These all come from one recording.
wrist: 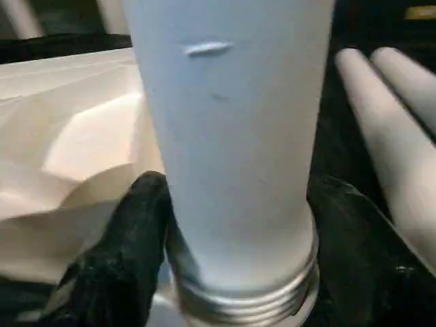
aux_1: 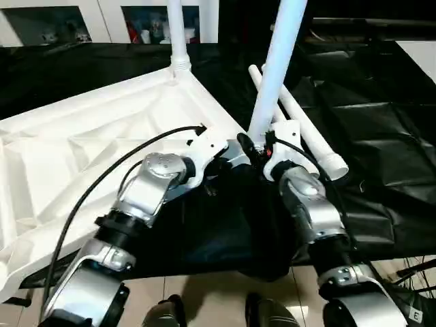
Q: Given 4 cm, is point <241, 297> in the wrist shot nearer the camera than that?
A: no
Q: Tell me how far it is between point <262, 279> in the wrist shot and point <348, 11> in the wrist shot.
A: 57.0 cm
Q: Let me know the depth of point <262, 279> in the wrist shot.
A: 7.5 cm
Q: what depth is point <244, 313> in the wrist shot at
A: 7.6 cm
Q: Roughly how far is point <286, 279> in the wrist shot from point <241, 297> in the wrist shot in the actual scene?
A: 1.4 cm
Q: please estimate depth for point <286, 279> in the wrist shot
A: 7.7 cm
